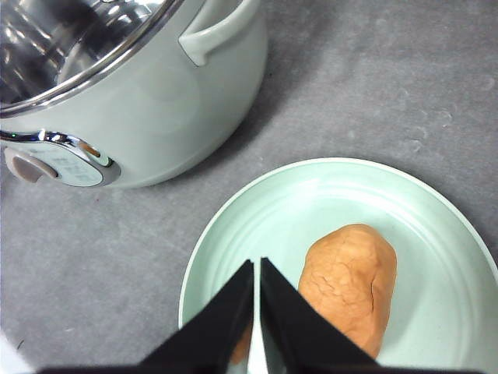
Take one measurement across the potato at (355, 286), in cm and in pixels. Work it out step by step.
True size: about 4.9 cm
Opposite edges: (302, 272), (391, 297)
Apparent size = sqrt((391 - 302)^2 + (297 - 272)^2) = 92 px
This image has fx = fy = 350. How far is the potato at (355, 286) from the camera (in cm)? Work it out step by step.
Depth = focal length * true size / apparent size = 350 * 4.9 / 92 = 18.6 cm
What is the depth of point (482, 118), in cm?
25.9
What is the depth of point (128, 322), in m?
0.285
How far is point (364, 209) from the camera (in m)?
0.254
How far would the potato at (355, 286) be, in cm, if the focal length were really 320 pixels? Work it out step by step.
Depth = focal length * true size / apparent size = 320 * 4.9 / 92 = 17.0 cm
